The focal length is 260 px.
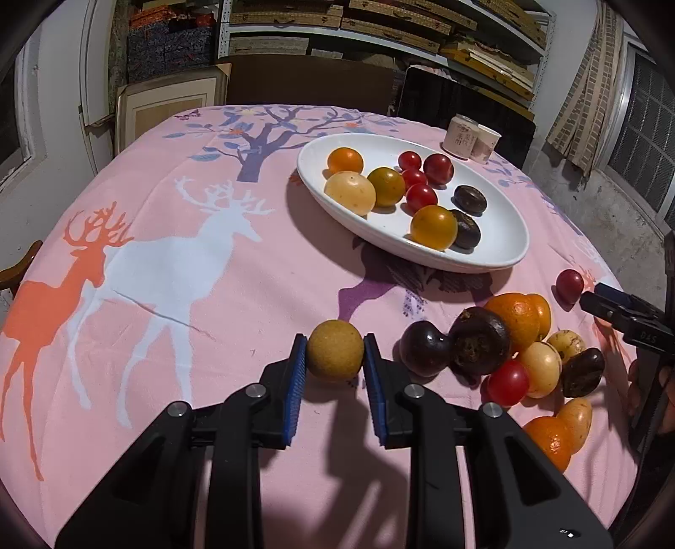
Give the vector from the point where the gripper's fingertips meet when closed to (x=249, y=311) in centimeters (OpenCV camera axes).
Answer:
(-5.0, -1.5, 1.6)

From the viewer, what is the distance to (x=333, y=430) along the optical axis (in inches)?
4.39

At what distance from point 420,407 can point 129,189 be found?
0.305 metres

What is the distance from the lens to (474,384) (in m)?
0.137

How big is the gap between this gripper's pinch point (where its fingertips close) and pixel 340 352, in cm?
2.6

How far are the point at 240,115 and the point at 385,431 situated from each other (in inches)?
20.40

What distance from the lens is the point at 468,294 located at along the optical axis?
0.192 metres

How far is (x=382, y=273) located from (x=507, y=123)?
1695 mm

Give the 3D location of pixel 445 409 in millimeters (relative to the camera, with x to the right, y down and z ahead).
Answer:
(32, 38, 63)

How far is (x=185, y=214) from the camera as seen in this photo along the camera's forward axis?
18.6 cm

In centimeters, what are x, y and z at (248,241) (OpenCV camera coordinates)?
(-6.4, -2.7, 18.4)

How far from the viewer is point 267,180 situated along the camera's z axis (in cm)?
25.7

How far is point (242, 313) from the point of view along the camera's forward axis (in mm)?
146

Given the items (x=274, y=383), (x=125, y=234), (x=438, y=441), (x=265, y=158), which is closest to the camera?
(x=438, y=441)

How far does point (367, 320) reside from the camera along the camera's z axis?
15.9cm

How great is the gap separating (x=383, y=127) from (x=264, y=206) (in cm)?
39.7

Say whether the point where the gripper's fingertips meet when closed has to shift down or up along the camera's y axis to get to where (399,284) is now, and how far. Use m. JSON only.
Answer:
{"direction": "up", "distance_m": 0.031}

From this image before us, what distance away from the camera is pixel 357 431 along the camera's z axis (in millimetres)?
113

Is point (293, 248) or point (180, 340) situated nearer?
point (180, 340)

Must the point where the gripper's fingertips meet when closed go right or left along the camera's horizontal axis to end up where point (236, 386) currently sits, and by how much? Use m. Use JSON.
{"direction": "left", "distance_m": 0.049}

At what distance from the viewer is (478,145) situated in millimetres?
456

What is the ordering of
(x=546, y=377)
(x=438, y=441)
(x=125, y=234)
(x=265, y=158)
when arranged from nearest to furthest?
(x=438, y=441), (x=546, y=377), (x=125, y=234), (x=265, y=158)

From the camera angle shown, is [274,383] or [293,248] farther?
[293,248]

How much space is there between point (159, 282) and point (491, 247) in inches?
11.40

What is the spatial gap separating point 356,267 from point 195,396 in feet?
0.448

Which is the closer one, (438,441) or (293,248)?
(438,441)

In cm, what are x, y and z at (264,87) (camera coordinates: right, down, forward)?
(-33.9, -92.7, 97.7)
